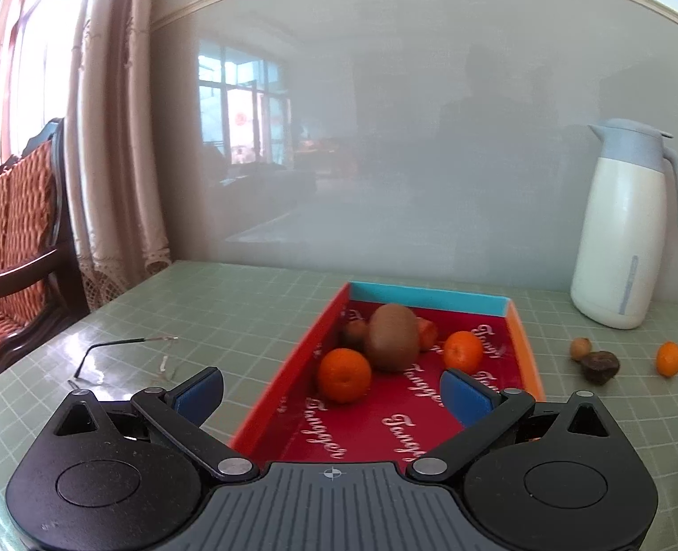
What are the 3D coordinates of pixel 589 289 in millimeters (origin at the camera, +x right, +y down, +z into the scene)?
(322, 13, 337)

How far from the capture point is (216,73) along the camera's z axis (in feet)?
1.63

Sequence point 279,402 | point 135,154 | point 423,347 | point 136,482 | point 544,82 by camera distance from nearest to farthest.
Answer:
point 136,482 → point 279,402 → point 423,347 → point 544,82 → point 135,154

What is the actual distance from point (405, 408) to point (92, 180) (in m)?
0.63

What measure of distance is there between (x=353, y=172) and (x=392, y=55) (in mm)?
197

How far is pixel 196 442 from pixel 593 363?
326mm

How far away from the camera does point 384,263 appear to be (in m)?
0.53

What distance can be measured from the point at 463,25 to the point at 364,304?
0.43 m

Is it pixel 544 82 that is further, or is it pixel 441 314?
pixel 544 82

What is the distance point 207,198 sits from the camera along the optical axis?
0.59m

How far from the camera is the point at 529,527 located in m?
0.04

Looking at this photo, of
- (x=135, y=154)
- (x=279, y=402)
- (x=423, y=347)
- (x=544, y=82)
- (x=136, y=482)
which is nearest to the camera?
(x=136, y=482)

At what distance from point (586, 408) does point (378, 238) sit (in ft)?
1.49

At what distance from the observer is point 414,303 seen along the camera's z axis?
32.2cm

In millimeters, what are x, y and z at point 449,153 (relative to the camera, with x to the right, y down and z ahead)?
(159, -177, 440)

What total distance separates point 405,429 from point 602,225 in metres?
0.34

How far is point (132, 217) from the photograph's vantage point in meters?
0.57

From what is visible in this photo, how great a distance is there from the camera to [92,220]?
19.46 inches

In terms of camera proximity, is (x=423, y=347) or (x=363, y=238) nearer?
(x=423, y=347)

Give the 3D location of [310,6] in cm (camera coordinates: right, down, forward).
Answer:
(-4.3, -43.9, 40.8)

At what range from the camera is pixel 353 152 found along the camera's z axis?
484mm

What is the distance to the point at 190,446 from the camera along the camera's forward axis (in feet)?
0.21

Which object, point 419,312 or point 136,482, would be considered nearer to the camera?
point 136,482
